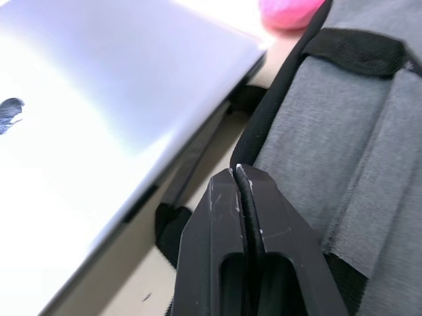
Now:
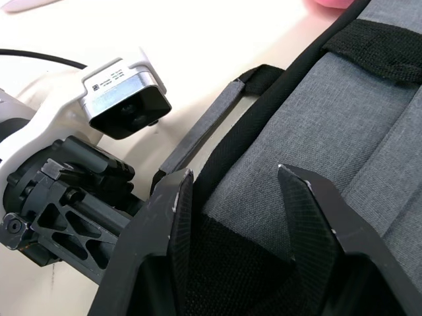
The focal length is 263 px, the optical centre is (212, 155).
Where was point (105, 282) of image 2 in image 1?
on the gripper
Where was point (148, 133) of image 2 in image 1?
hidden
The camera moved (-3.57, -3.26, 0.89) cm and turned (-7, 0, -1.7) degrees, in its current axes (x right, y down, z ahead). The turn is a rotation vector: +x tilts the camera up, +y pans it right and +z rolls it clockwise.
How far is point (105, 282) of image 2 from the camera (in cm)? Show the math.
In image 1: it moves with the camera, so can't triangulate
Depth ~ 5.6 cm
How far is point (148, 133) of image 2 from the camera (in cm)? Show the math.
In image 1: hidden, so can't triangulate
Depth ~ 21.7 cm
